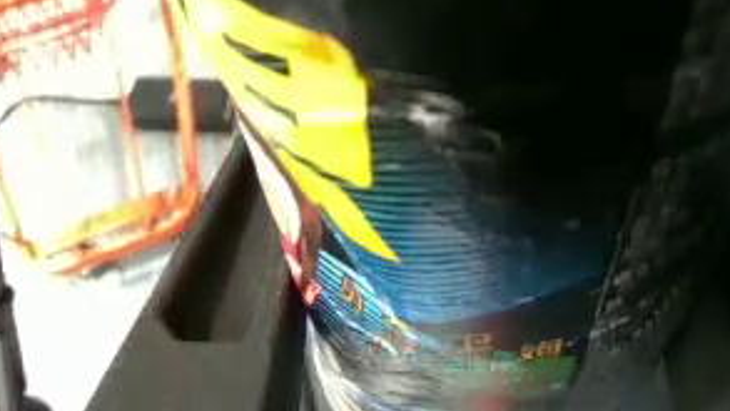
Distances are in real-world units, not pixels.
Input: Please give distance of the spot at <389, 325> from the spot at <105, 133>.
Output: 144.5 cm
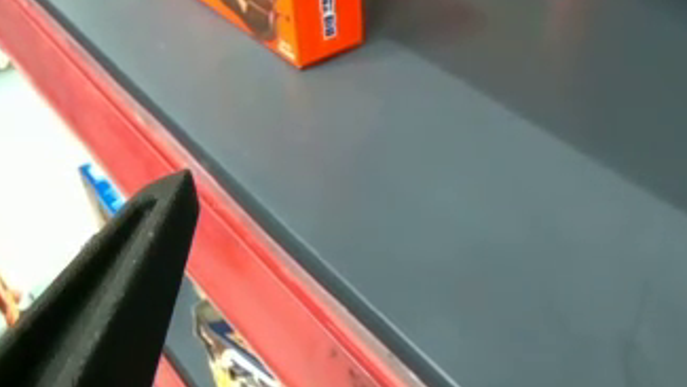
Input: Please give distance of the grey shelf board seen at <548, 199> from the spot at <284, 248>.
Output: 10.7 cm
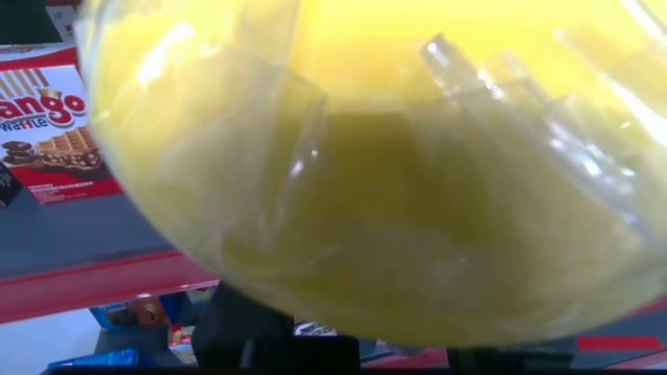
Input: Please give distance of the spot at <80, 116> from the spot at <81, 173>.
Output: 5.9 cm
